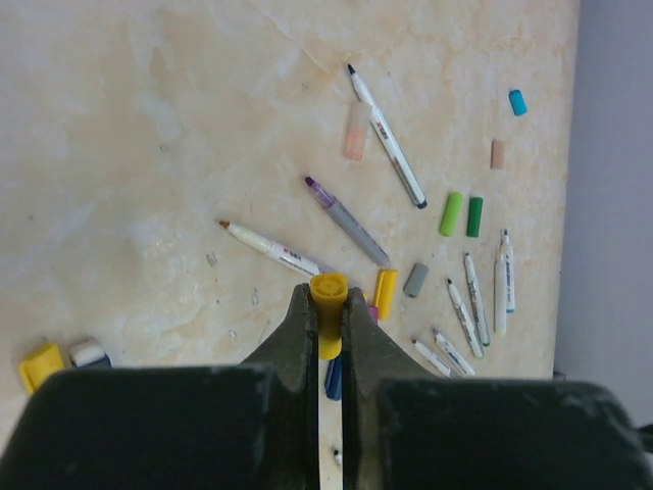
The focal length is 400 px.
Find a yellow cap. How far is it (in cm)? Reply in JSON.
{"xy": [386, 281], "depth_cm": 31.7}
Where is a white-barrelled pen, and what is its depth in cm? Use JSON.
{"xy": [461, 310], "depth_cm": 41.3}
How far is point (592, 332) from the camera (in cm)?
69.3
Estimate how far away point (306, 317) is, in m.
0.109
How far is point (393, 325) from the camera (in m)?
0.344
